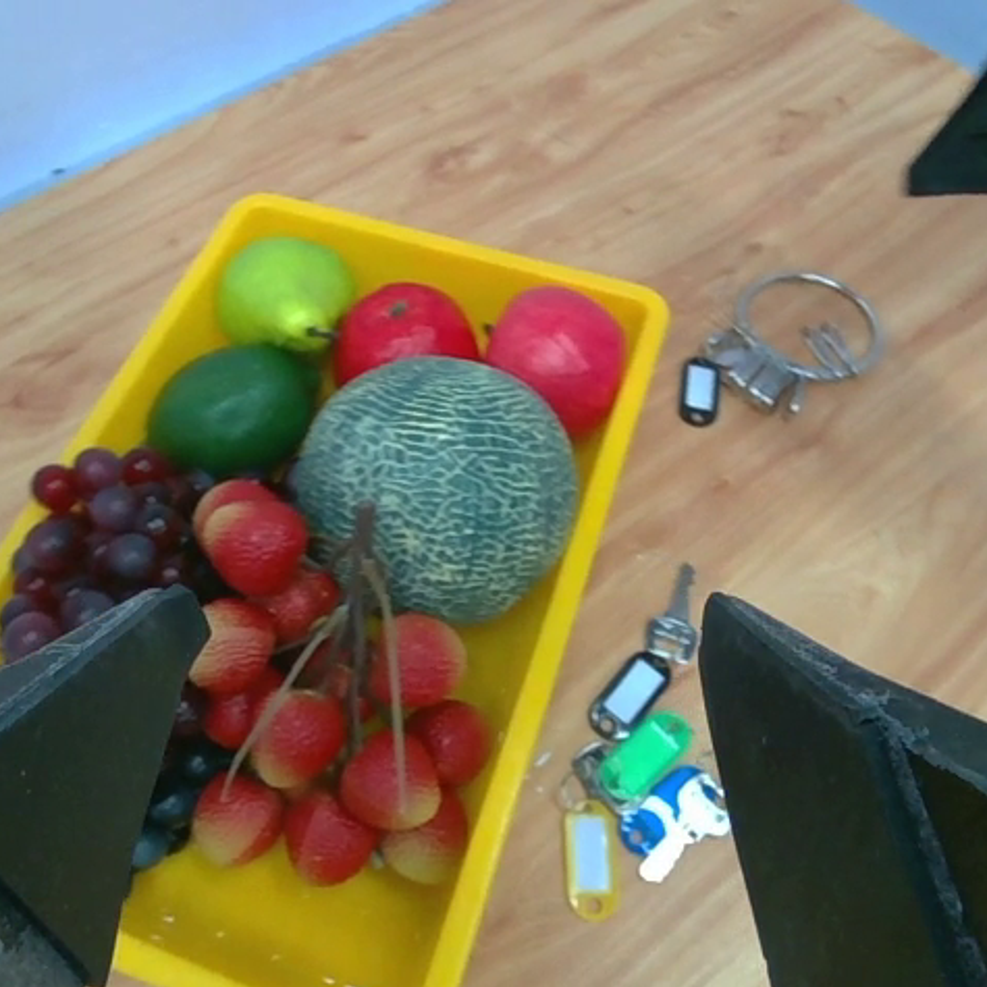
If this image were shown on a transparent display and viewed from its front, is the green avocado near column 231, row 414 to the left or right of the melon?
Left.
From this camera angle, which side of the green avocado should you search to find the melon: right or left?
Right.
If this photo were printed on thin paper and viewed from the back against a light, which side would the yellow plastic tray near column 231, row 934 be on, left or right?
Right.
